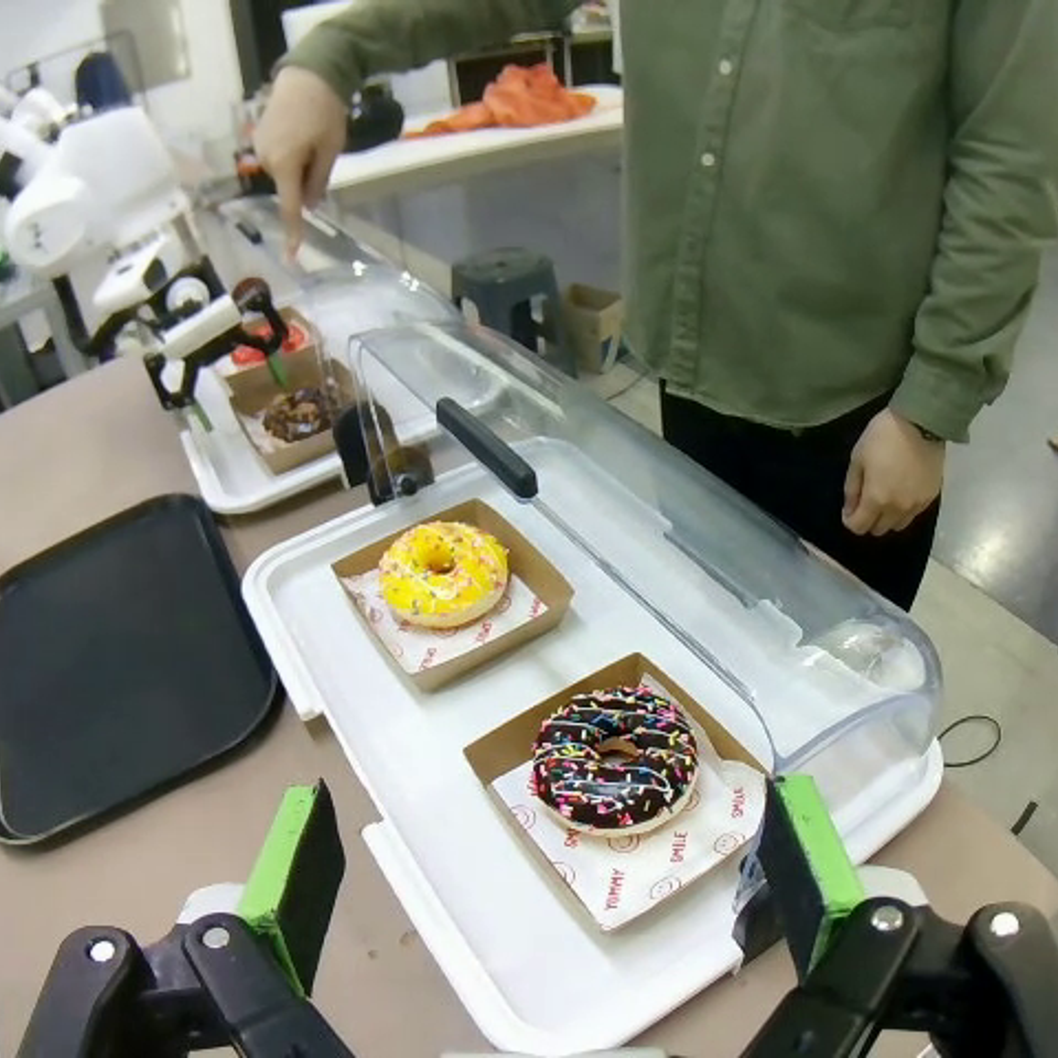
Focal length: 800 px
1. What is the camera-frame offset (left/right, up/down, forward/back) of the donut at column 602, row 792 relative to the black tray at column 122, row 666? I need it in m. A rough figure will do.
right by 0.38 m, down by 0.04 m, back by 0.13 m
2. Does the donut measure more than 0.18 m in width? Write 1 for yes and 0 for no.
0
